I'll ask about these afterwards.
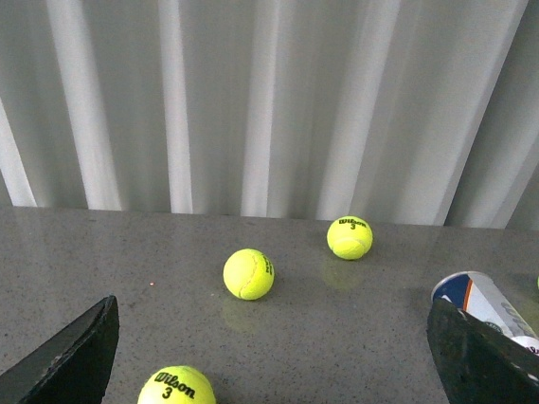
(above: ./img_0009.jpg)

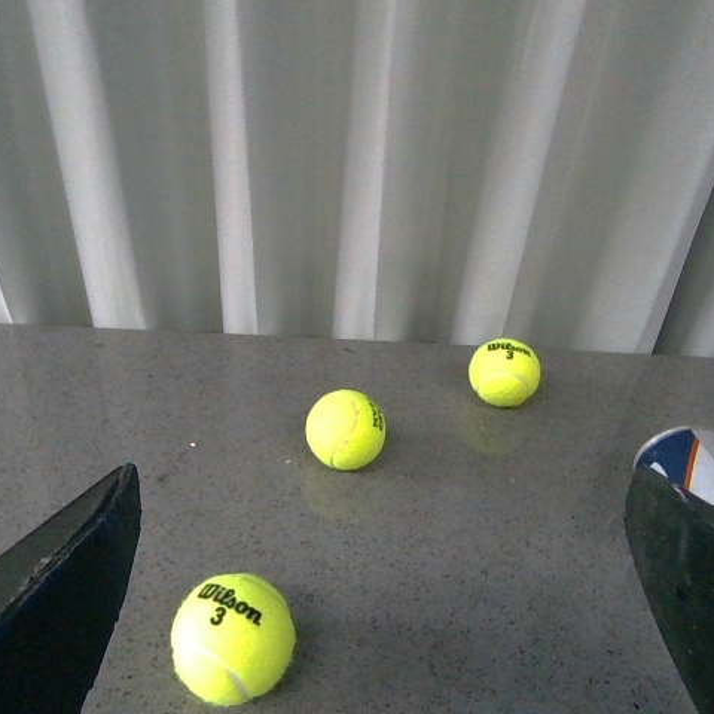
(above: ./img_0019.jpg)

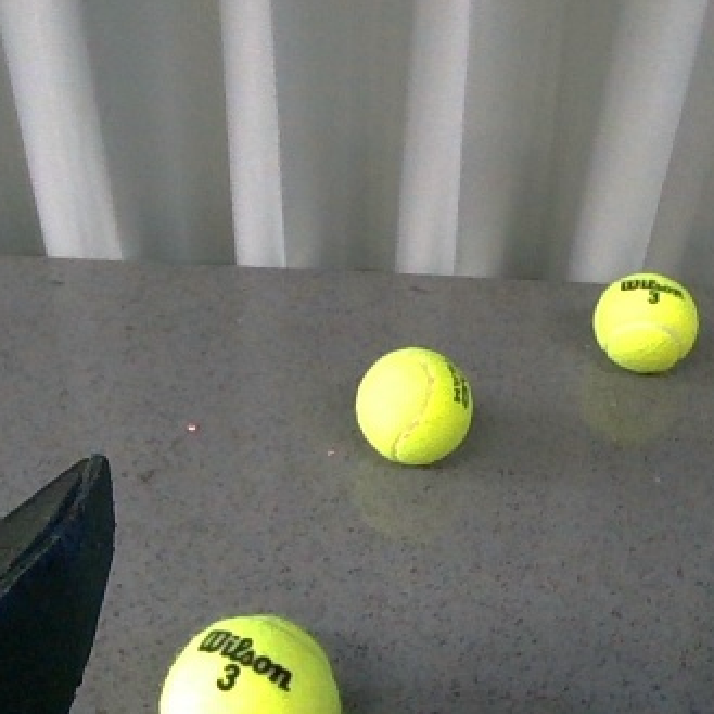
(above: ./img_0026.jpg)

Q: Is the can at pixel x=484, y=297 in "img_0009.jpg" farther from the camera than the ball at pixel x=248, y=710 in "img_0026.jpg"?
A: yes
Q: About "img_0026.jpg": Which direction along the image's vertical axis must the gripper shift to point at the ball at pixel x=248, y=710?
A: down
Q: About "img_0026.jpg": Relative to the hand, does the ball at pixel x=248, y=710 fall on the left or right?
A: left
